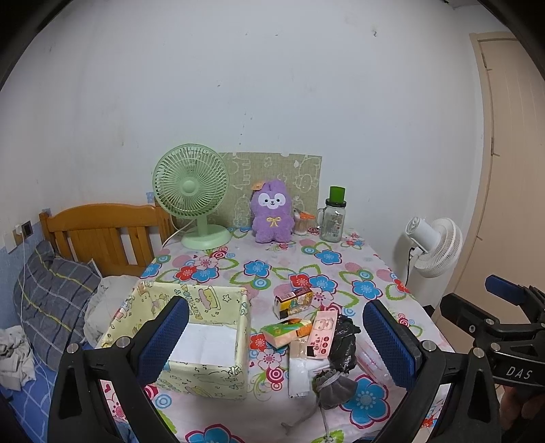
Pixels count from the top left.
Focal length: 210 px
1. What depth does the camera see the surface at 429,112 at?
65.1 cm.
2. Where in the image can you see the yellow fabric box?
204,371
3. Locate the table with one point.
327,259
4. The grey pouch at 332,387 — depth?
22.7 cm.
